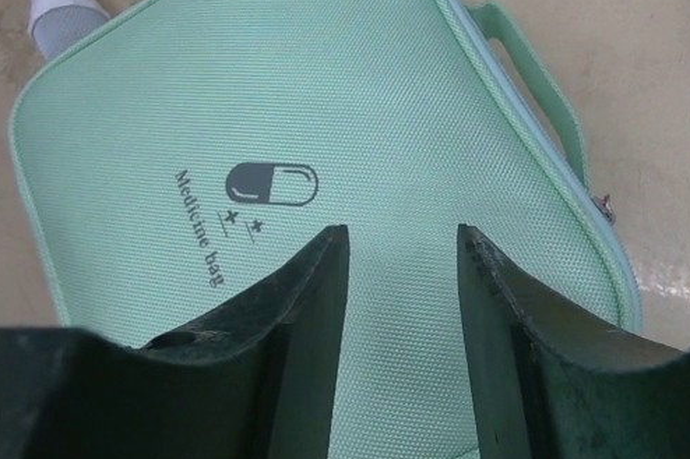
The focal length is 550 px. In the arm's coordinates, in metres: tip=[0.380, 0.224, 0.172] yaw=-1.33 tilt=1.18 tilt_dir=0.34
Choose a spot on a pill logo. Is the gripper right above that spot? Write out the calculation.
Pill logo: pixel (256, 183)
Where the gripper would land: (437, 262)
Gap right in the picture ≈ -0.071 m
Gap up in the picture ≈ 0.033 m
Picture right, in the arm's axes = (cos(yaw), sin(yaw)) = (cos(-1.33), sin(-1.33)) = (0.238, -0.971)
Picture up, in the arm's axes = (-sin(yaw), cos(yaw)) = (0.971, 0.238)
Move = gap right * picture right + gap up * picture up = -0.071 * (0.238, -0.971) + 0.033 * (0.971, 0.238) = (0.015, 0.077) m
Goal = tip + move = (0.380, 0.224) + (0.015, 0.077) = (0.395, 0.301) m
Distance to move = sqrt(0.015^2 + 0.077^2) = 0.078 m
Lined up (within 0.02 m)? 0.078 >= 0.02, so no
